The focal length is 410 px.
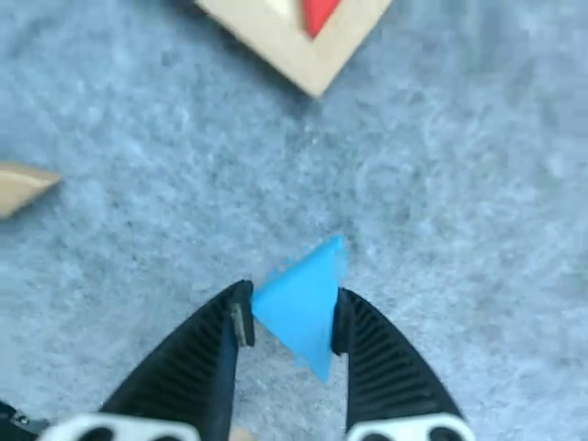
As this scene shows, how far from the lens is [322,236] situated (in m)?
0.133

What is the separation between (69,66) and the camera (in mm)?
112

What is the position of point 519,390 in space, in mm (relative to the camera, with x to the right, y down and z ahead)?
(82, 65, 159)

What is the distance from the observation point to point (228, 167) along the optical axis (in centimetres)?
12.3

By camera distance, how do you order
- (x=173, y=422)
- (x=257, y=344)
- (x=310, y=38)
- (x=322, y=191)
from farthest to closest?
1. (x=257, y=344)
2. (x=322, y=191)
3. (x=310, y=38)
4. (x=173, y=422)

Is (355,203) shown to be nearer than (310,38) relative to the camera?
No

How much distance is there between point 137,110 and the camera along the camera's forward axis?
4.56 inches

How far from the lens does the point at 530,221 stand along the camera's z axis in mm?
129

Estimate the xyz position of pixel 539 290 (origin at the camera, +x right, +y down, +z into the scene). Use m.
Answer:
(0.079, 0.024, 0.140)

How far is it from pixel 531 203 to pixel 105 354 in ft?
0.515

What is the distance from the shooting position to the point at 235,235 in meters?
0.133

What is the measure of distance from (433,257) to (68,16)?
0.125 metres

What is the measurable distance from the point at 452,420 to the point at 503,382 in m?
0.098

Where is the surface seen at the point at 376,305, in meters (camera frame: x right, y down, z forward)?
(0.025, 0.029, 0.144)

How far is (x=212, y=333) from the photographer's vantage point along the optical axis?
0.101m

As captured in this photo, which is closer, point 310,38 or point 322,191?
point 310,38

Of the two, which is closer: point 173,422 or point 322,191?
point 173,422

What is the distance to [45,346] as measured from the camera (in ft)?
0.511

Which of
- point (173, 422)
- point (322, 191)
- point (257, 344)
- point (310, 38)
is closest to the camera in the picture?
point (173, 422)

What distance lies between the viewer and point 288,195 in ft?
0.416

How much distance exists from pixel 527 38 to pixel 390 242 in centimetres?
6.7

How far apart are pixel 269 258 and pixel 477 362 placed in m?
0.087

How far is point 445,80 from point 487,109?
0.015 metres
